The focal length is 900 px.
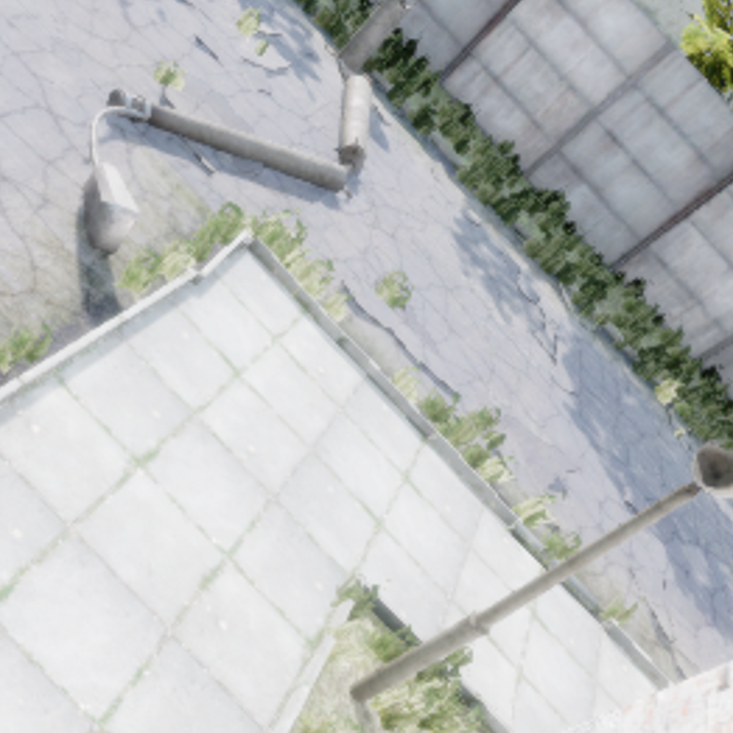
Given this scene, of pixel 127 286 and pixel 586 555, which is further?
pixel 127 286

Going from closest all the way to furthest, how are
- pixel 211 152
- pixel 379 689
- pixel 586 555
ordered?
pixel 586 555, pixel 379 689, pixel 211 152

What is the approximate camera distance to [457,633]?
6.38 meters

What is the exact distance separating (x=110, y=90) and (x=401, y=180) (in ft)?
21.0

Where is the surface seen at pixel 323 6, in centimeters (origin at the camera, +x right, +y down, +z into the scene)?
(-104, -710, 1891)

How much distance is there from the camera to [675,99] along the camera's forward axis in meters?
20.7

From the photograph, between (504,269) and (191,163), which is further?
(504,269)

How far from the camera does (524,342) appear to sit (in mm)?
15037

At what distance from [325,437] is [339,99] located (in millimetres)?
8749

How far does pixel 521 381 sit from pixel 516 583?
4.47m

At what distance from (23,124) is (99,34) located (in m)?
2.91

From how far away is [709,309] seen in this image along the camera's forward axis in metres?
21.9

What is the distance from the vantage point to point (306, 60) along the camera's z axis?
16.0 m

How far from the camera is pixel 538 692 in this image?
29.4 feet

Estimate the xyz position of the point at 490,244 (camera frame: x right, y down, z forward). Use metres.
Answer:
(2.06, -2.09, 17.01)

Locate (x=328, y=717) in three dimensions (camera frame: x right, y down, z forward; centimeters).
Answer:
(-28, 247, 611)

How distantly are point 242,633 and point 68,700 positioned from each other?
1.67 m

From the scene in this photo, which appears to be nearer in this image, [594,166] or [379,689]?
[379,689]

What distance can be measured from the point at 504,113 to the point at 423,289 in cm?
962

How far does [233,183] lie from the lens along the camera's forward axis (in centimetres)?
1107

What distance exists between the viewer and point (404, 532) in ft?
29.4

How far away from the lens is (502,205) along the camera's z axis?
18.5 m

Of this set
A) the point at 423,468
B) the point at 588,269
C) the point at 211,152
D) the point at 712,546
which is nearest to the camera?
the point at 423,468
